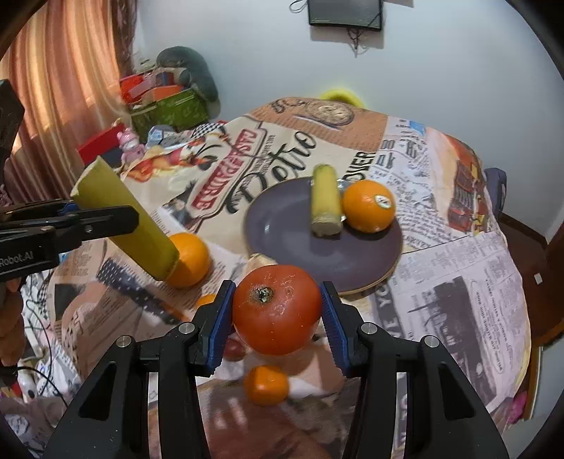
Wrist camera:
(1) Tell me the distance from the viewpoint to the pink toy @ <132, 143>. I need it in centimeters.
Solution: Estimated at 73.9cm.
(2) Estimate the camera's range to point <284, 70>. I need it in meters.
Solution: It's roughly 1.066m from the lens.
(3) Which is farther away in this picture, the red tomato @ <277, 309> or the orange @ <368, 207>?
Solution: The orange, by depth.
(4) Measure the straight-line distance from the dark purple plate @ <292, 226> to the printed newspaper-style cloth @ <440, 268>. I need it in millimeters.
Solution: approx 200mm
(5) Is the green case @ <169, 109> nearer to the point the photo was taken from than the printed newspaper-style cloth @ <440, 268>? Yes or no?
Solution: no
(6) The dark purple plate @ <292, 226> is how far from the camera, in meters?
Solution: Looks like 0.271m.
